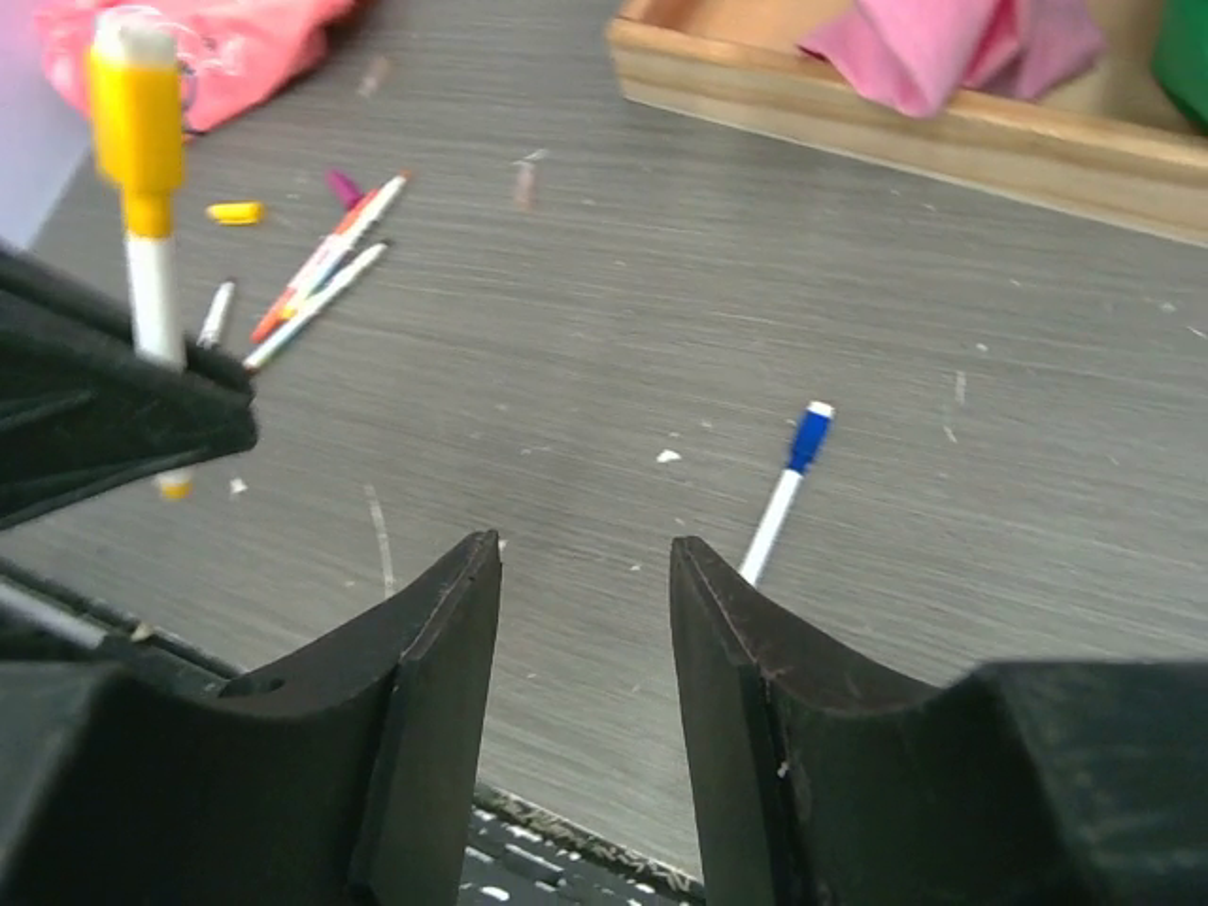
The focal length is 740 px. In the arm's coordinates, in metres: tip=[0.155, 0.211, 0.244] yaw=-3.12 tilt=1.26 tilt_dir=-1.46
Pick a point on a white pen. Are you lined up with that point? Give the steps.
White pen: pixel (363, 263)
Going straight down, the gripper lands at: (724, 669)
Offset right in the image ≈ -0.222 m
Offset up in the image ≈ 0.273 m
Image right, in the arm's axes = (cos(yaw), sin(yaw)) = (cos(-3.12), sin(-3.12)) = (-1.000, -0.022)
Image up, in the arm's axes = (-sin(yaw), cos(yaw)) = (0.022, -1.000)
Move = offset right × image right + offset up × image up = -0.222 × (-1.000, -0.022) + 0.273 × (0.022, -1.000) = (0.228, -0.268) m
Target = tip + move = (0.155, 0.211) + (0.228, -0.268) = (0.383, -0.057) m
Distance to move = √(0.228² + (-0.268)²) = 0.352 m
Lined up (within 0.02 m)? 0.352 ≥ 0.02, so no
